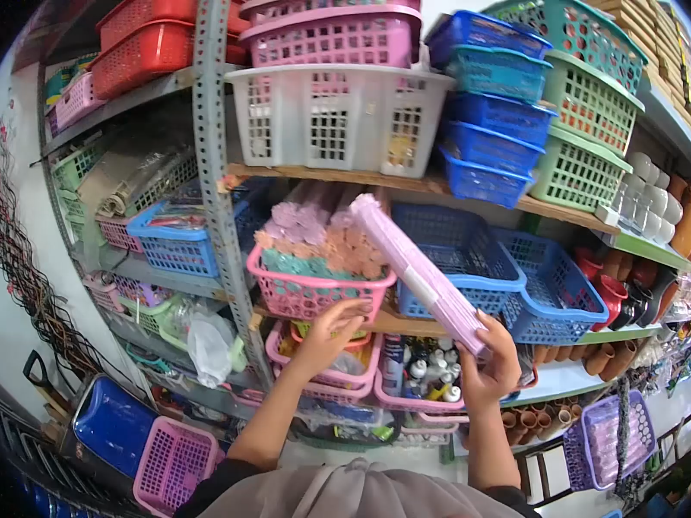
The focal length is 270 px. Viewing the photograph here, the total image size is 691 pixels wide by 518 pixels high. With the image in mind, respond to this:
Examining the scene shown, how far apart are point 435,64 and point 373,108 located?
9.40 inches

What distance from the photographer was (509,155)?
28.9cm

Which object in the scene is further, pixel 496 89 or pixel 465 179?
pixel 465 179

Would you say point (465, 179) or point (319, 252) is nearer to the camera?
point (465, 179)

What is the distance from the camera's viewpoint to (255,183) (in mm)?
687

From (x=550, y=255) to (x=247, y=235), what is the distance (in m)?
0.995

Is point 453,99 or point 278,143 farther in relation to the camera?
point 278,143

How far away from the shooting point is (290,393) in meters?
0.347

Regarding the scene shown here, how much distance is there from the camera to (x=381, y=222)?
385 mm

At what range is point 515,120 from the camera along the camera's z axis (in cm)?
25.1

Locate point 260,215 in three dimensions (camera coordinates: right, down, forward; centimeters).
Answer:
(-24.9, -12.6, 74.2)

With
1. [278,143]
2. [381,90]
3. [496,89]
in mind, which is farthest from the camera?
[278,143]

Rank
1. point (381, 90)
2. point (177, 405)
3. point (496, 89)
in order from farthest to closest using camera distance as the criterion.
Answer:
point (177, 405) → point (381, 90) → point (496, 89)

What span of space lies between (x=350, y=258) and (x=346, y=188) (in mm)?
207

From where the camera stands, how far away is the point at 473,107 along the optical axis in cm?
27.6

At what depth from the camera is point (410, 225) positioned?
877 millimetres

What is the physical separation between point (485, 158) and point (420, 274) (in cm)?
18.2

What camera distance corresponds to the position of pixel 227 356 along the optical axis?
59.9 centimetres

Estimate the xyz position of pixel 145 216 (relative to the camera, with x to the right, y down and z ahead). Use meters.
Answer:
(-0.560, -0.117, 0.577)

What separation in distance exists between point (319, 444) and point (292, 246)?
3.387 ft

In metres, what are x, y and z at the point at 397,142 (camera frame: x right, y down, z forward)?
(0.075, -0.171, 0.358)

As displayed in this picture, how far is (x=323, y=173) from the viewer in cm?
40.9

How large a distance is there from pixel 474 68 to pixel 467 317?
290 mm
